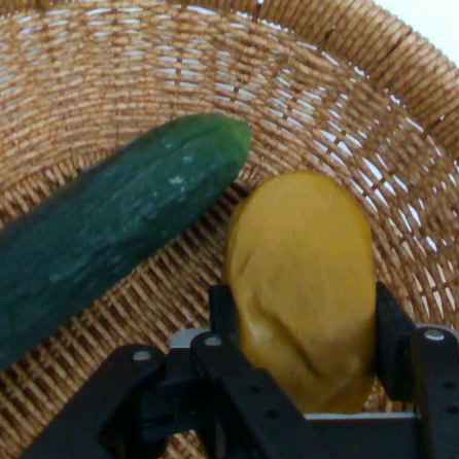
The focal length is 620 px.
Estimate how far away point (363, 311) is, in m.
0.179
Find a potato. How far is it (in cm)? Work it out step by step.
Position in the image: (301, 283)
Endpoints: (232, 291), (375, 291)
Size in pixels = 375 - 232 = 143 px
Physical size ≈ 4.2 cm
Distance = focal length · physical size / size in pixels = 620 · 4.2 / 143 = 18.2 cm
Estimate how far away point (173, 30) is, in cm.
23.3
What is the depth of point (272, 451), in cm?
9.8
